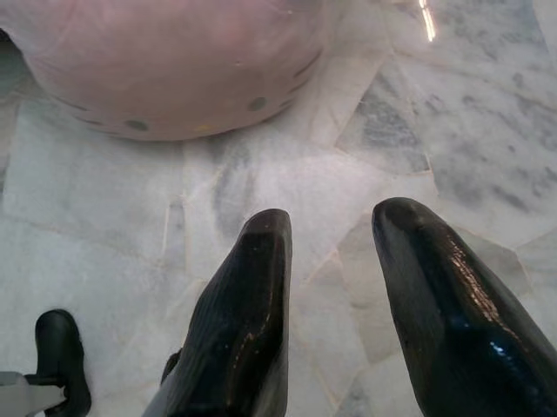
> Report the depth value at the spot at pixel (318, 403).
630 mm.
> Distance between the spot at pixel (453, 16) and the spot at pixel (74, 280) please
941 mm.
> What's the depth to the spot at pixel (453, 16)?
759 mm.
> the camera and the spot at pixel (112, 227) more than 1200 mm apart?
No.
